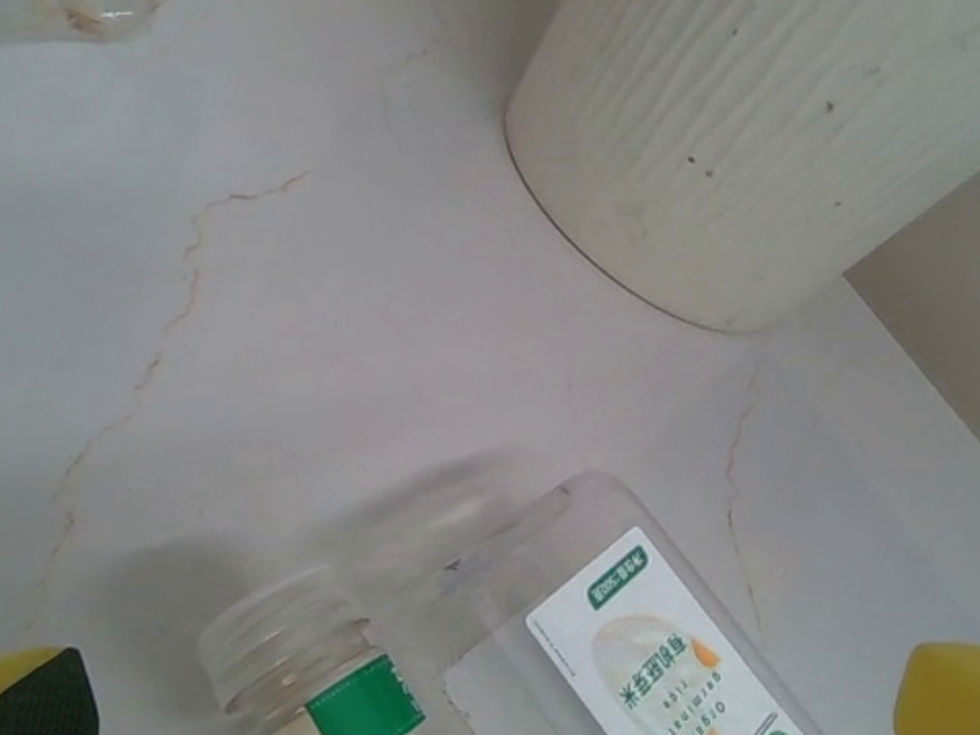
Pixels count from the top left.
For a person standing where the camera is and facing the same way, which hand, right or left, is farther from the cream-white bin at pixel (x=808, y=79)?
Left.

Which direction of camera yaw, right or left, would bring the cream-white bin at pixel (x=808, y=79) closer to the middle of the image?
Right.

